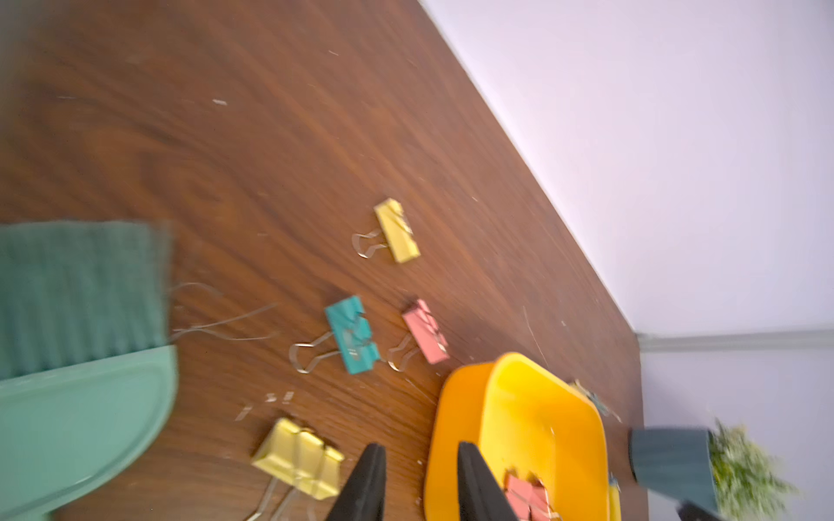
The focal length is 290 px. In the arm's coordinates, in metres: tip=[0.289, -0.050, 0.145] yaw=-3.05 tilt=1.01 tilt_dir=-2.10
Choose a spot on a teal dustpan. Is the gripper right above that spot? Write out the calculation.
Teal dustpan: at (81, 429)
Spot straight below the gripper: (276, 410)
Error right in the image ≈ -0.085 m
Error up in the image ≈ -0.001 m
Image right, in the arm's axes = (cos(yaw), sin(yaw)) = (cos(-3.05), sin(-3.05)) = (-0.996, -0.091)
Image up, in the arm's axes = (-sin(yaw), cos(yaw)) = (0.091, -0.996)
Move = error right × image right + error up × image up = -0.085 × (-0.996, -0.091) + (-0.001) × (0.091, -0.996) = (0.085, 0.009) m
Goal = tip + move = (0.289, -0.050) + (0.085, 0.009) = (0.374, -0.041) m
Length of the move = √(0.085² + 0.009²) = 0.085 m
Lined up (within 0.02 m)? 0.085 ≥ 0.02, so no
